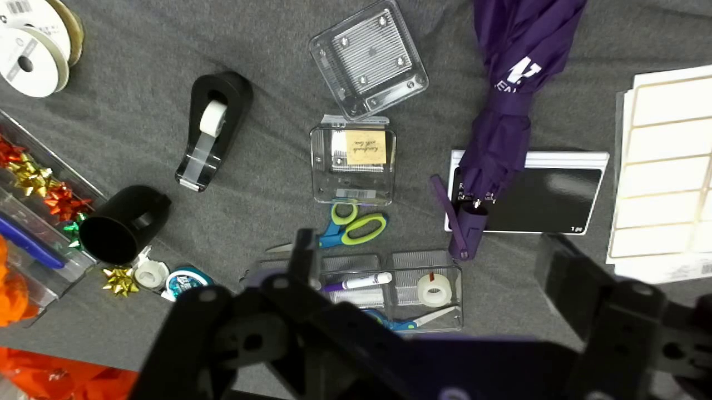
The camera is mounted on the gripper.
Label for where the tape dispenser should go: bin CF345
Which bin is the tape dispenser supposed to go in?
The tape dispenser should go in bin CF345.
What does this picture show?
It shows craft and stationery items spread over grey fabric, including clear plastic trays, scissors, a tape dispenser, white rolls, shiny bows, sheets of labels and a folded purple umbrella, with dark gripper parts at the bottom edge.
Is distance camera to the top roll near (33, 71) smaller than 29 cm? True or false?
False.
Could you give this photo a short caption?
Scissors, tape, ribbon and a purple umbrella are laid out on a grey cloth.
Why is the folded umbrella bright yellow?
The folded umbrella is actually purple, not yellow.
